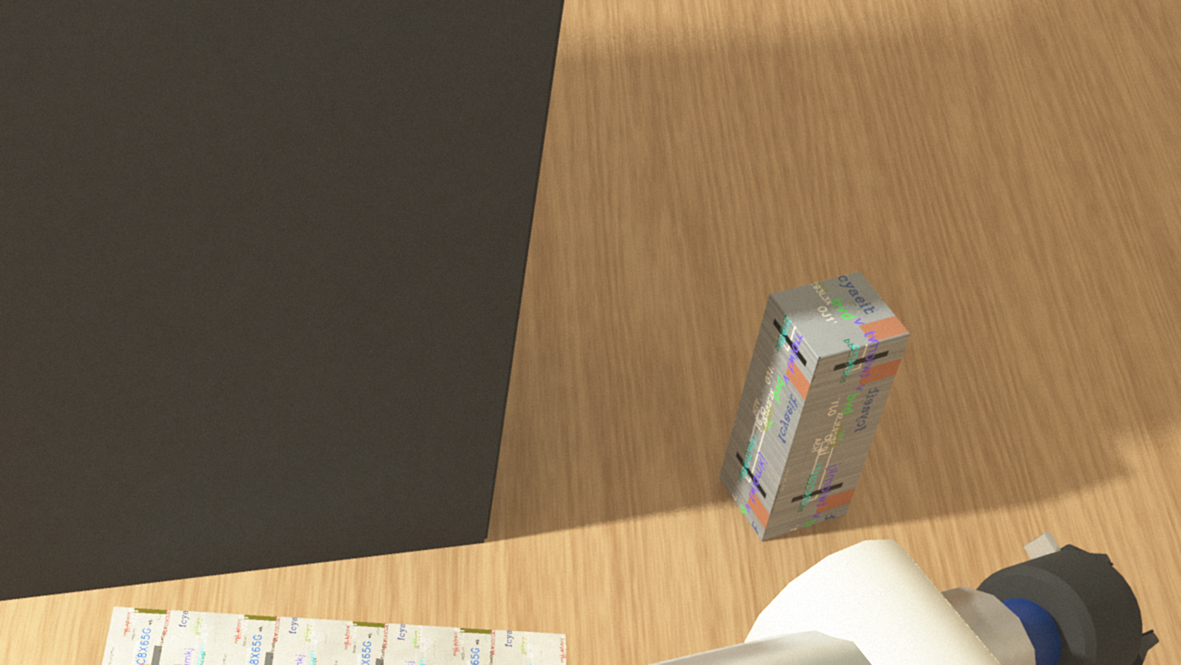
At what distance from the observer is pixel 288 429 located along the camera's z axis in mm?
1139

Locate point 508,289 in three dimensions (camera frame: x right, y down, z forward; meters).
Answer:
(-0.049, -0.026, 1.099)

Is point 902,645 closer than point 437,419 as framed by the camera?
Yes

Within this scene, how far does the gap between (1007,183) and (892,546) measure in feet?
2.865

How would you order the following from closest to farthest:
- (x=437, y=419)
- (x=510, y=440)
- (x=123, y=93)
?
(x=123, y=93), (x=437, y=419), (x=510, y=440)

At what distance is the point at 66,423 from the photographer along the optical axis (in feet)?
3.563

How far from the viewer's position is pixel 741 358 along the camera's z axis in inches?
56.53

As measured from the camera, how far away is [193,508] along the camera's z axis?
3.836 ft

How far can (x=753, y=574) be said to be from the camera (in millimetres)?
1283

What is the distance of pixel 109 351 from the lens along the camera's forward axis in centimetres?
105.4

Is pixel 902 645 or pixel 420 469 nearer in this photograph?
pixel 902 645

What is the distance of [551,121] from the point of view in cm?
161.6

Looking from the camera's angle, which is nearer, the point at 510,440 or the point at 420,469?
the point at 420,469

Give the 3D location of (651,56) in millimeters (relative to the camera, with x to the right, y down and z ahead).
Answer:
(57, -258, 1706)

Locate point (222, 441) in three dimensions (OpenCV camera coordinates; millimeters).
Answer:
(-228, 68, 1132)

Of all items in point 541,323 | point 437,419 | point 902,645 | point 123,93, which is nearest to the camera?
point 902,645

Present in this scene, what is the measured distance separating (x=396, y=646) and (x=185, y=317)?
0.283m

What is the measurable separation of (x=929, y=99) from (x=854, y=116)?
8.5 cm

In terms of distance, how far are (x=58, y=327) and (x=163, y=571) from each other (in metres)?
0.238

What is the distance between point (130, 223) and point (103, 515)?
0.245 meters

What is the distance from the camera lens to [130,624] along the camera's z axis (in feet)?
3.891

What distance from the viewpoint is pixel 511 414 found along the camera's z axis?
1361mm

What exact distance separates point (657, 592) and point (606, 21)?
0.672 metres
